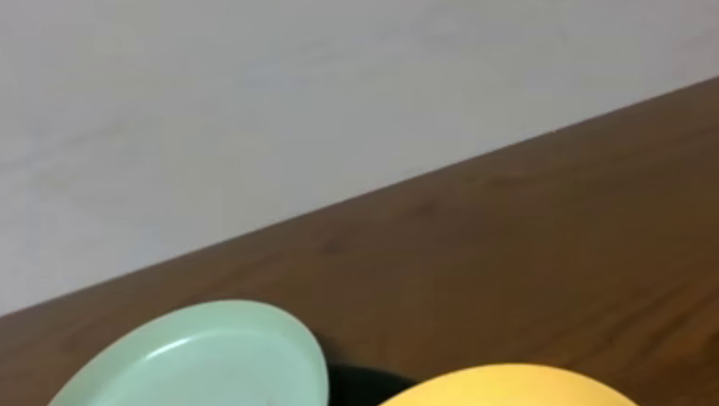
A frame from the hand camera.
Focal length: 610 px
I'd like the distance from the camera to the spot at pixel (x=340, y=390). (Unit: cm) ~35.6 cm
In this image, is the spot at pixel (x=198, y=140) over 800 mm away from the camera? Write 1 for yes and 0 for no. 0
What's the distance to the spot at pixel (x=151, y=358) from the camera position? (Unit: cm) ~40.1 cm
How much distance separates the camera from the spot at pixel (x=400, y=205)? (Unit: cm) ~57.9 cm
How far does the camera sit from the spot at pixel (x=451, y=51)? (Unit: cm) ~59.0 cm
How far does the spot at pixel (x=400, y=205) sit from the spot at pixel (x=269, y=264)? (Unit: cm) ~13.4 cm
